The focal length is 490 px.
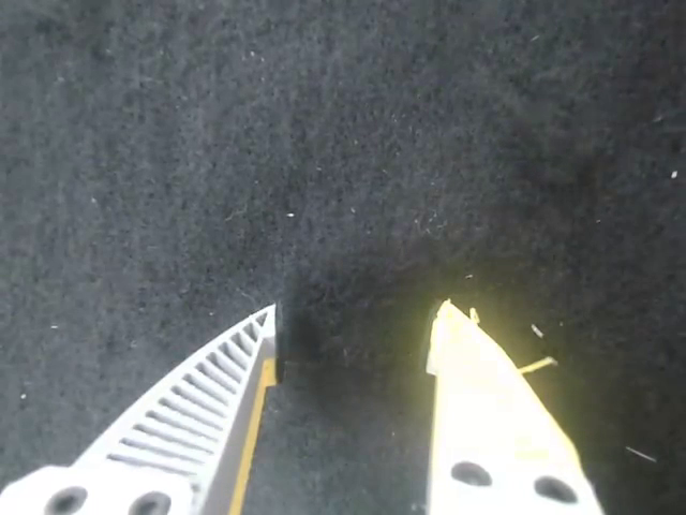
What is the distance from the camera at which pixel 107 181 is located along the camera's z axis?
0.13 metres

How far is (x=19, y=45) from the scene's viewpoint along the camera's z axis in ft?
0.43

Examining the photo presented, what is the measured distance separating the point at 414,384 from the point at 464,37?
0.09 metres

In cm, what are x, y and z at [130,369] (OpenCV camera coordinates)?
(-5.4, 3.2, 13.2)

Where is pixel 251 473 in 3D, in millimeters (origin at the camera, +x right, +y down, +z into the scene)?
(-21, 59, 130)

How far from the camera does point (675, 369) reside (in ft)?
0.39

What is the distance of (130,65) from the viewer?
12.8 centimetres

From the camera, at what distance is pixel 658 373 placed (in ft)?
0.39

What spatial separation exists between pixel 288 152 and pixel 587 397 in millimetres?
96

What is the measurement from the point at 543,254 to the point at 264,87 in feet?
0.27

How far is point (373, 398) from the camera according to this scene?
0.13m

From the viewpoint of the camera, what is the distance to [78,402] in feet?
0.44

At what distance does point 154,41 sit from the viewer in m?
0.13

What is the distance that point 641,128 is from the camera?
0.12 m

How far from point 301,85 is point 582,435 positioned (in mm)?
112

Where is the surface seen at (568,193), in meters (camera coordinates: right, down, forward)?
(0.058, -0.014, 0.118)

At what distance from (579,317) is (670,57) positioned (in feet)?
0.21

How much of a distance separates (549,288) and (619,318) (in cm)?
1.8
